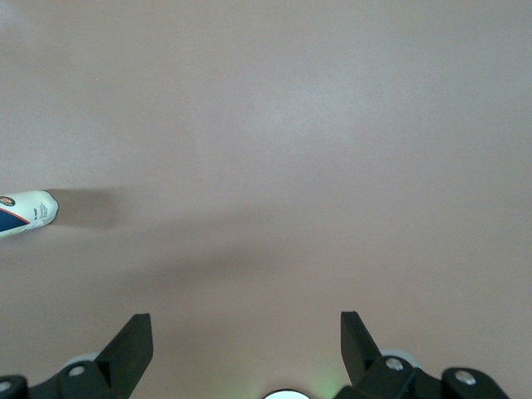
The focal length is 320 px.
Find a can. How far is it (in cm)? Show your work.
Location: (30, 209)
Edges: (25, 192), (30, 228)
Span in pixels = √((30 - 25)² + (228 - 192)²) = 36 px
Physical span ≈ 6.7 cm
Depth = focal length × physical span / span in pixels = 320 × 6.7 / 36 = 59.6 cm
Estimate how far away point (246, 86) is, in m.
0.618
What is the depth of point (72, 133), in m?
0.633
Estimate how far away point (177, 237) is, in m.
0.663
